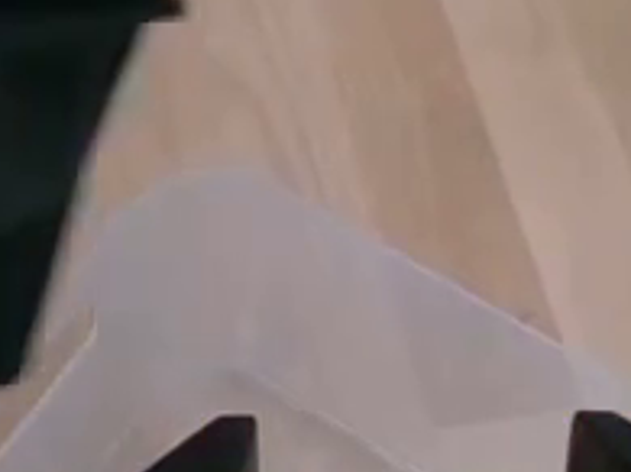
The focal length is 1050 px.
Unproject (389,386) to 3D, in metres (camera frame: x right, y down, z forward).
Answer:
(0.022, 0.044, 0.306)

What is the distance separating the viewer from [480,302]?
32.5cm

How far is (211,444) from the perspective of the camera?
0.095 meters

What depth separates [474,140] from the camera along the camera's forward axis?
1.178 ft

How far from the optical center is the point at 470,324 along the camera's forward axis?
32.0 cm

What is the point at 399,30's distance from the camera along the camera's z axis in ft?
1.254

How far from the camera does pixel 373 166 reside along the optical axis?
34.8 centimetres

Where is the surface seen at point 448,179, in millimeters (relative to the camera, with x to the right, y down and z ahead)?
(44, -18, 349)

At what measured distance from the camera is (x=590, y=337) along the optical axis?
32.2 centimetres

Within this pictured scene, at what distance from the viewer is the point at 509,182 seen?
35.1 centimetres

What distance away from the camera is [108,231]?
0.324m

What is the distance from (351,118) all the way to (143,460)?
13.8 cm

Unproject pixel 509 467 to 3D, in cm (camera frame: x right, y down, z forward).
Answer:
(5.5, 6.6, 29.7)

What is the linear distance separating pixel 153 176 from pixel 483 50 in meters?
0.130
